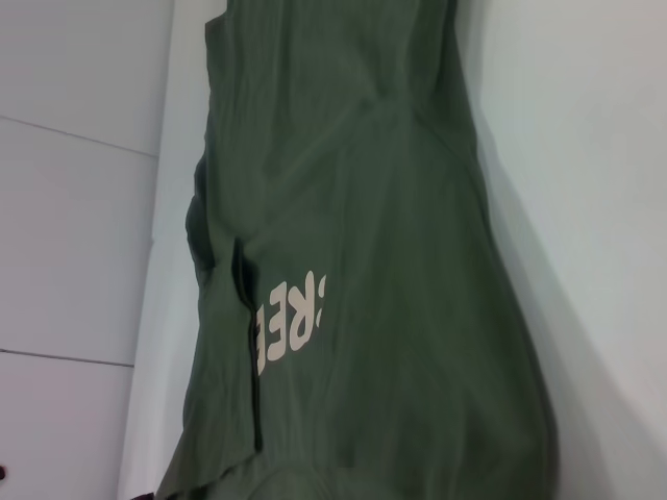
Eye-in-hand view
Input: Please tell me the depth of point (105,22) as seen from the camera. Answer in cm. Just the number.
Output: 126.8
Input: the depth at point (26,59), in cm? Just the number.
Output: 115.3
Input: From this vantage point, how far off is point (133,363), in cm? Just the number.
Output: 104.1
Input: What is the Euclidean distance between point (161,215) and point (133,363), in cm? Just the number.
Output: 24.7
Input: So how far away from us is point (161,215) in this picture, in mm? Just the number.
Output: 1046
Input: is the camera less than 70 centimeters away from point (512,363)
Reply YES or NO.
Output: YES
